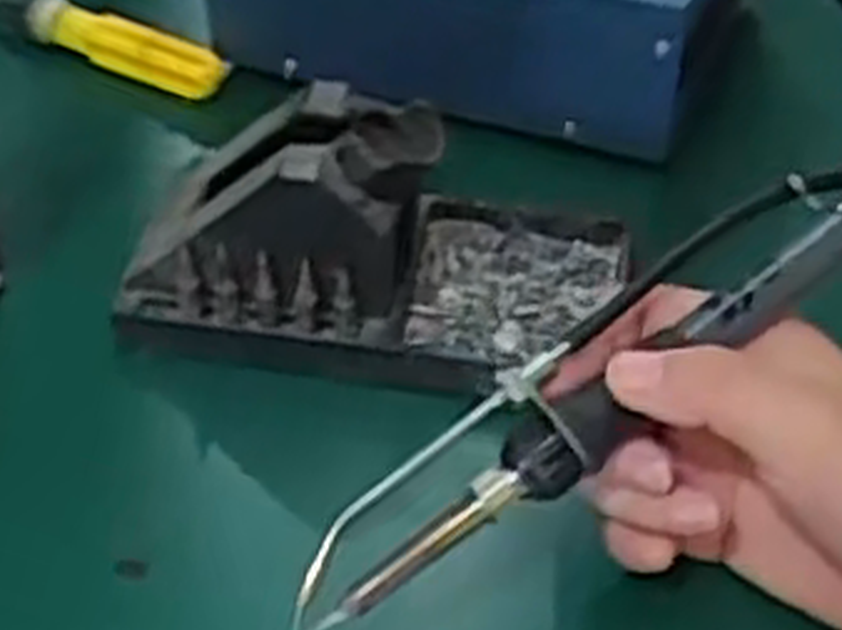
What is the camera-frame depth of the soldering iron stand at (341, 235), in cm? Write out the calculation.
Opposite edges: (166, 196), (625, 281)
Physical size across the line of sight ≈ 14.9 cm
Apparent size = √((625 − 166)² + (281 − 196)²) = 467 px
Focal length ≈ 1530 px
Distance from the camera = focal length × physical size ÷ apparent size = 1530 × 14.9 ÷ 467 = 48.8 cm
